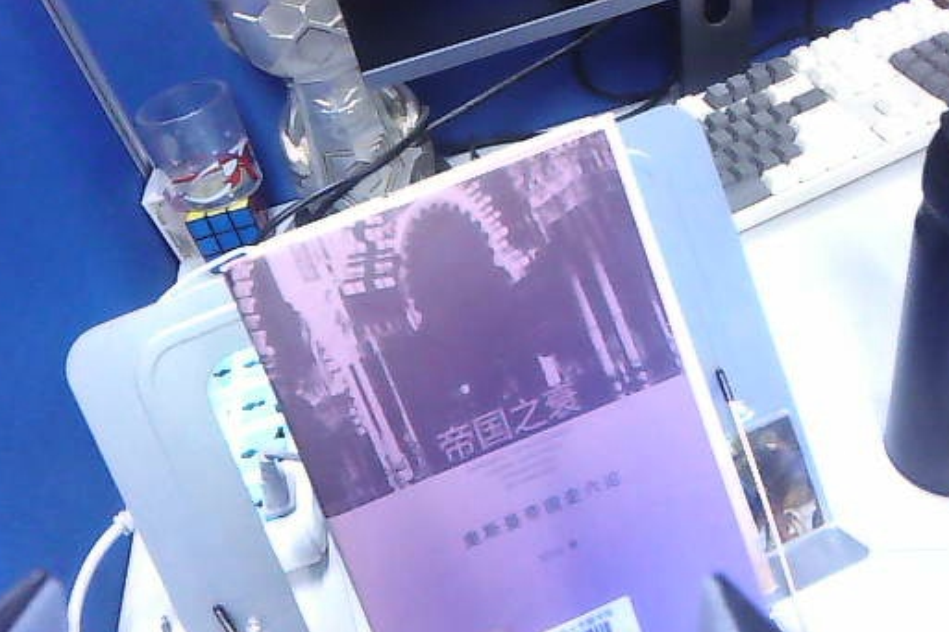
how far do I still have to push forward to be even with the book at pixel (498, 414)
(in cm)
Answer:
17.9 centimeters more.
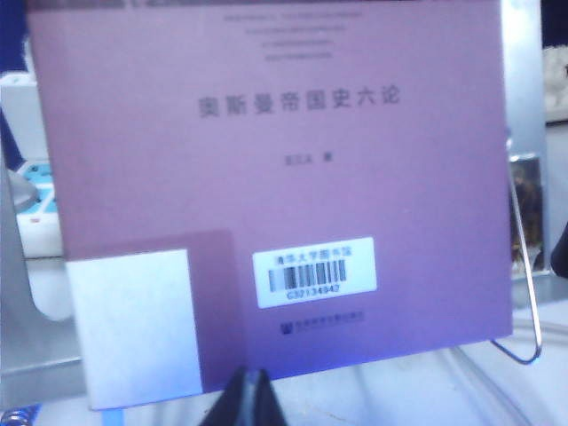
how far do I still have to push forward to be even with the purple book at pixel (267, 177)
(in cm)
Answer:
5.2 centimeters more.
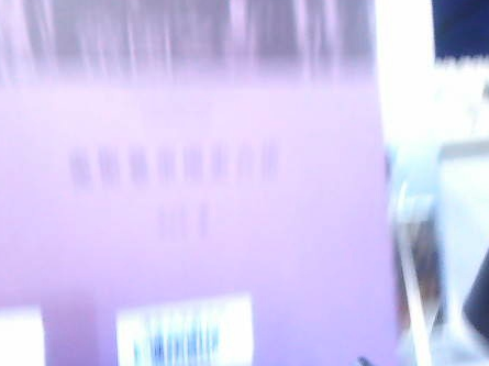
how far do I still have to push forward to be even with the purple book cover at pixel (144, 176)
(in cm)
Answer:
6.3 centimeters more.
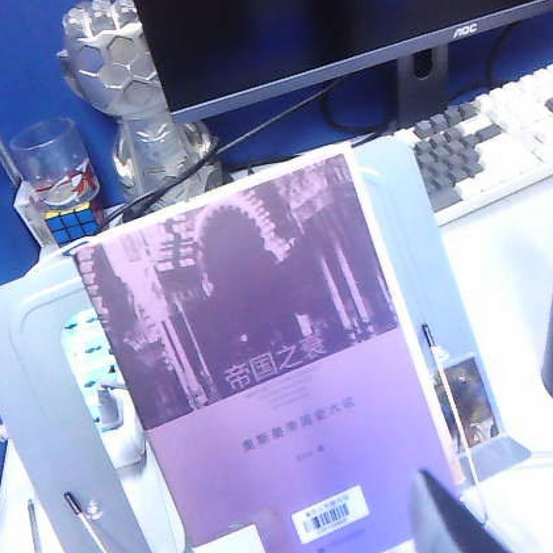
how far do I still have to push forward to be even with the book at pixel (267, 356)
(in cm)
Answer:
17.9 centimeters more.
